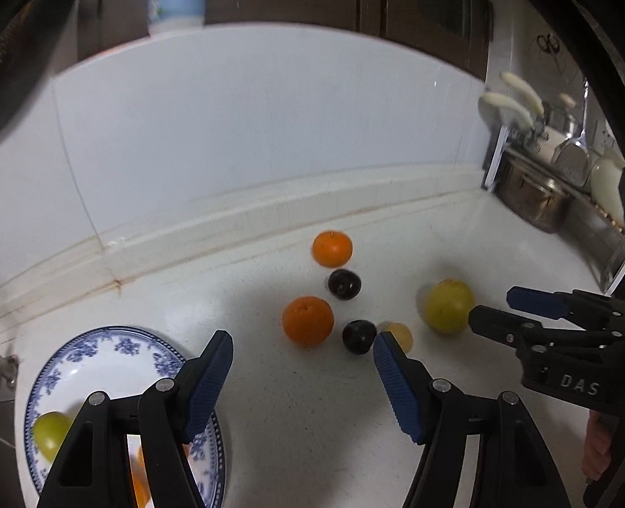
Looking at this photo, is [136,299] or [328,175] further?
[328,175]

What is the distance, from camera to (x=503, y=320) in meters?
0.113

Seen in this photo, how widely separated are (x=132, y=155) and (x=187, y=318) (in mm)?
169

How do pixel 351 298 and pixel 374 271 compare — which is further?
pixel 374 271

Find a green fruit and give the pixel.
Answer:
(51,434)

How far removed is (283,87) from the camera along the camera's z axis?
0.222 metres

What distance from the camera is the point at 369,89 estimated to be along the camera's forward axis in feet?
0.866

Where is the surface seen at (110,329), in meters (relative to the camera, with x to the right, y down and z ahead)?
(-0.189, 0.067, 0.176)

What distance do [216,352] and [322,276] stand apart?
17.7 centimetres

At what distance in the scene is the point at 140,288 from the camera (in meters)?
0.235

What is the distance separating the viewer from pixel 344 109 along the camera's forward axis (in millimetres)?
269

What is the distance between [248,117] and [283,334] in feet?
0.694

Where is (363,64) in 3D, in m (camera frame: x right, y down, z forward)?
(0.063, -0.226, 0.238)

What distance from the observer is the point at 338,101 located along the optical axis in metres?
0.259

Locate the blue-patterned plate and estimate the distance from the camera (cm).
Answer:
[111, 357], 16.0 cm

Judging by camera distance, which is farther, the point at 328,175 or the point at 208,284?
the point at 328,175

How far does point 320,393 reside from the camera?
0.168 m

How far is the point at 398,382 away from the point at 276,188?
25.6 cm

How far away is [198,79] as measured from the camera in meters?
0.178
